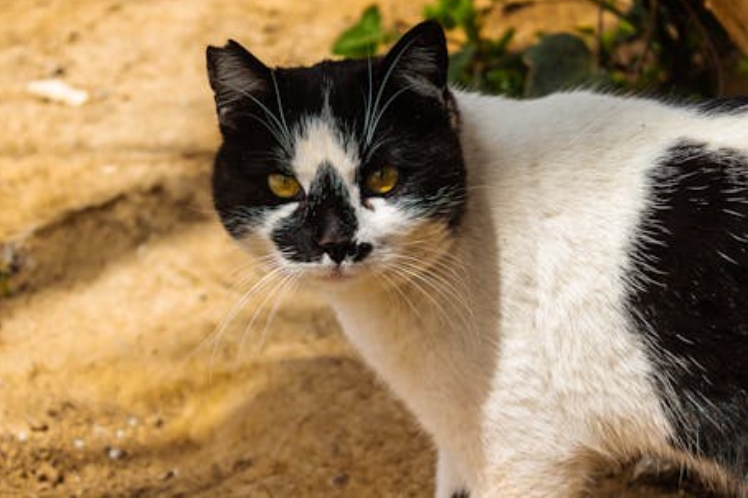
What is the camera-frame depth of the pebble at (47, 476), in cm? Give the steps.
Opposite edges: (35, 475), (63, 475)
Physical span parallel to the image plane ≈ 7.8 cm
Span in pixels = 63 − 35 = 28 px
Focal length ≈ 990 px
Distance = focal length × physical span / span in pixels = 990 × 7.8 / 28 = 275.8 cm
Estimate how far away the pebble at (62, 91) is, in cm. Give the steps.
Opposite edges: (29, 82), (87, 100)
Physical span parallel to the image plane ≈ 26.4 cm
Span in pixels = √((87 − 29)² + (100 − 82)²) = 61 px
Distance = focal length × physical span / span in pixels = 990 × 26.4 / 61 = 428.5 cm
